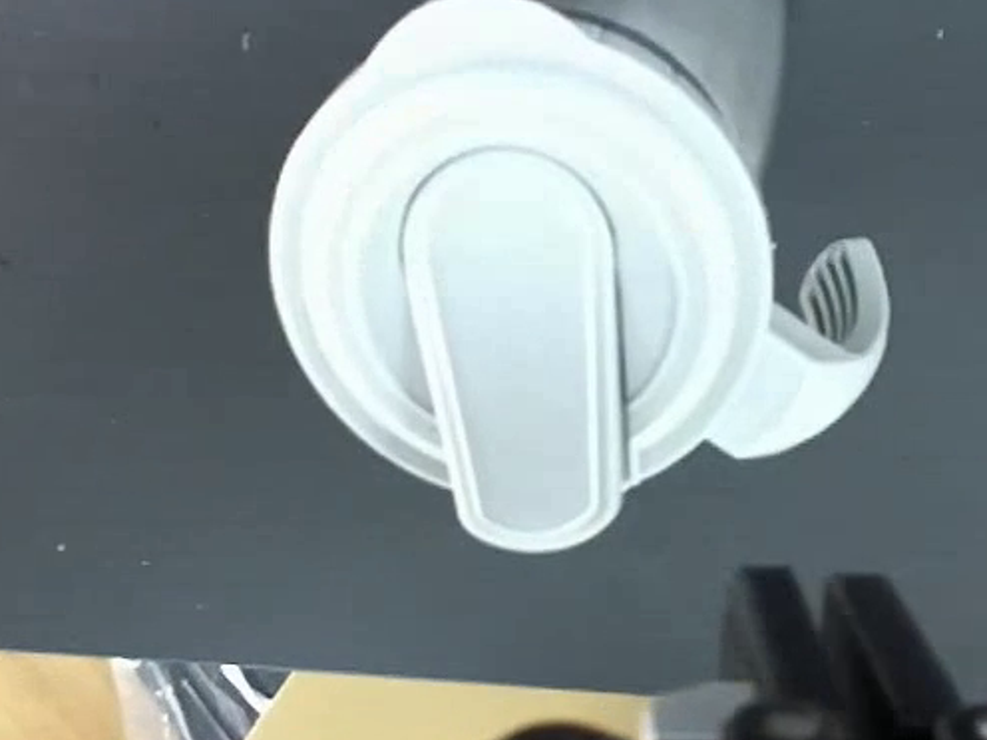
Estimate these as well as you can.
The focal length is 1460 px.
- grip width for the white lid (meters): 0.087
